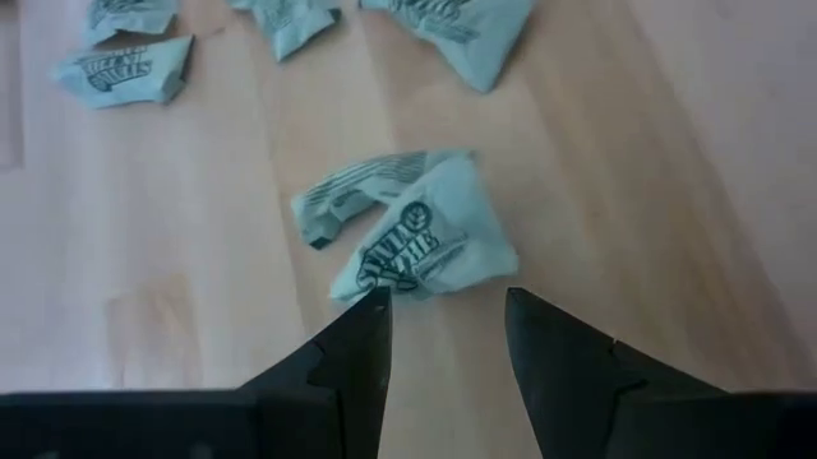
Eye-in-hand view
how much distance between gripper fingers and the pale green packet at (125, 75)
Report lengths in cm. Don't use digits.
Sixteen centimetres
